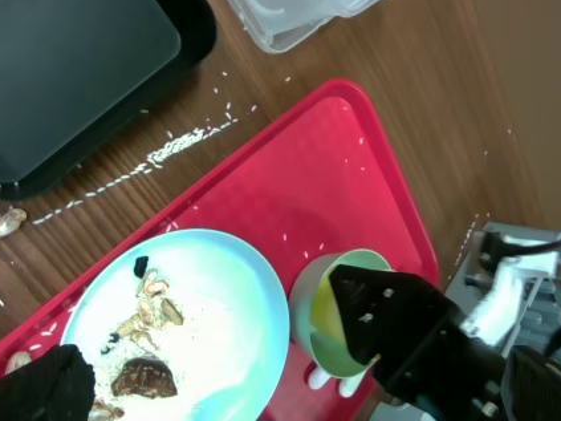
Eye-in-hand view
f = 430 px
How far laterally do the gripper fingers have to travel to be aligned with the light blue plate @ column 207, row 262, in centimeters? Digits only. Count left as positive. 7.0
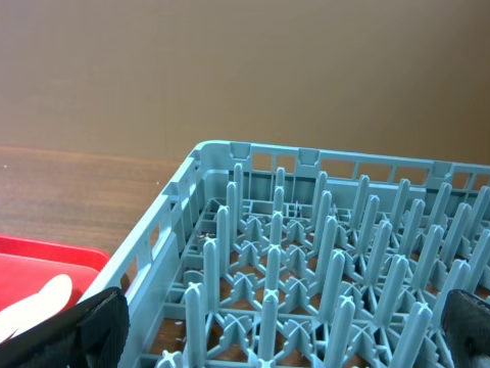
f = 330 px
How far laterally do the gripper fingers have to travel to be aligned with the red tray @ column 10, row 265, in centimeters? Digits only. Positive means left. 28.9
